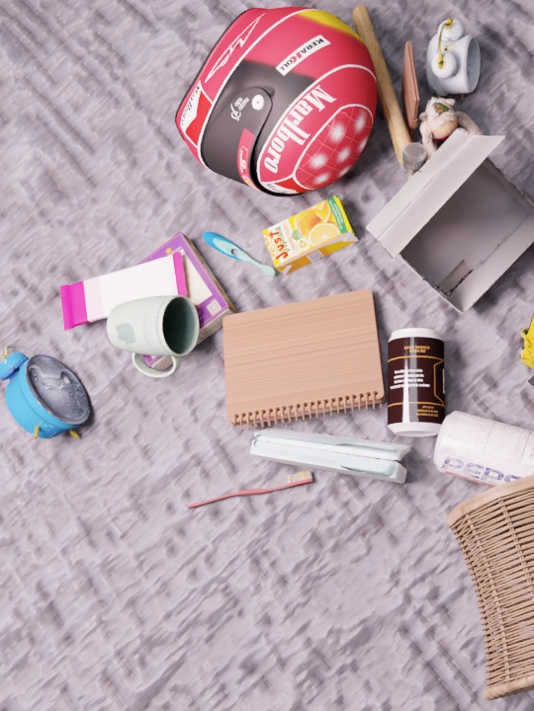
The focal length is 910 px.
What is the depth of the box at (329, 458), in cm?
116.0
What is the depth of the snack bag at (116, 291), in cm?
128.7
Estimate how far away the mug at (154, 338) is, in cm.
122.7
